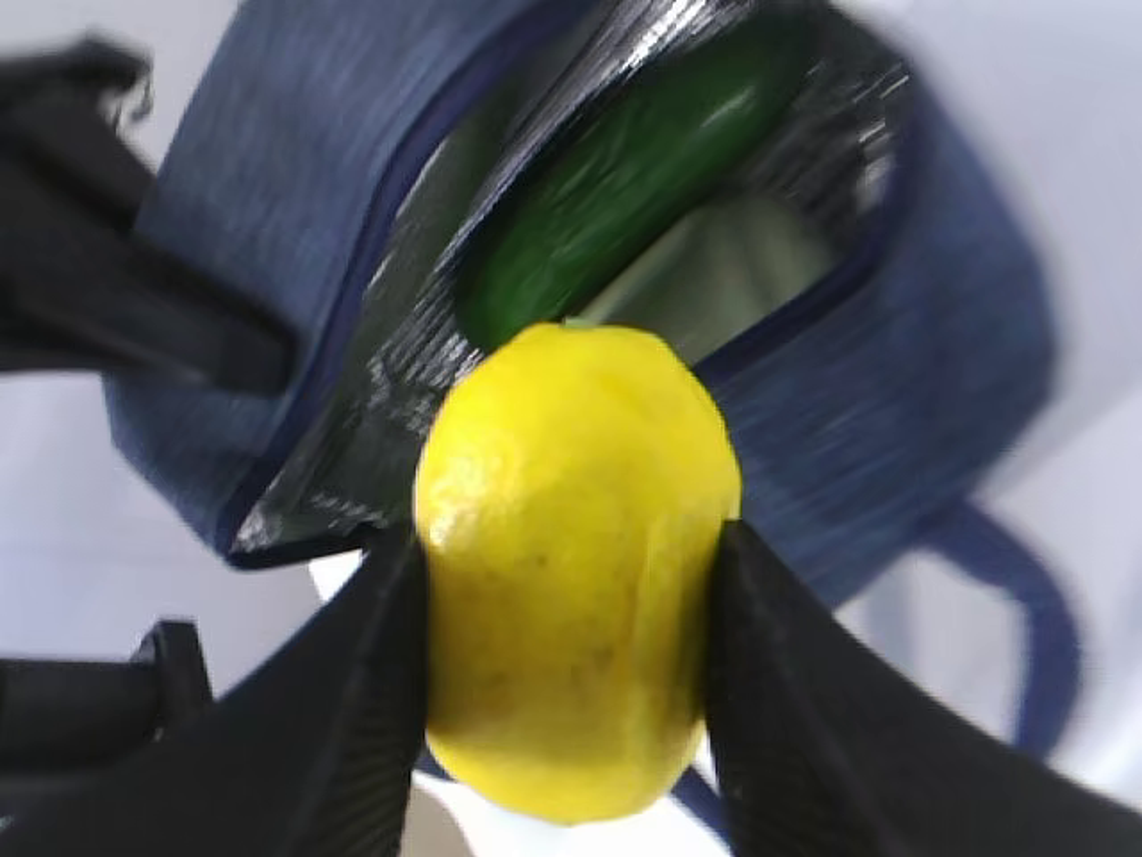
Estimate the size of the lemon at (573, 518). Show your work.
Real span ≈ 6.6 cm
Opposite edges: (523, 810), (606, 326)
Span in pixels = sqrt((606 - 523)^2 + (810 - 326)^2) = 491 px
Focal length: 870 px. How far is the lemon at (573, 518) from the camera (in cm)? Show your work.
Depth = focal length * real span / span in pixels = 870 * 6.6 / 491 = 11.7 cm
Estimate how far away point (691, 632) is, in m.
0.110
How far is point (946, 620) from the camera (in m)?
0.261
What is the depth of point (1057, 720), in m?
0.234
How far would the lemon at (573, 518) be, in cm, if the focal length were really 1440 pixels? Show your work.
Depth = focal length * real span / span in pixels = 1440 * 6.6 / 491 = 19.4 cm
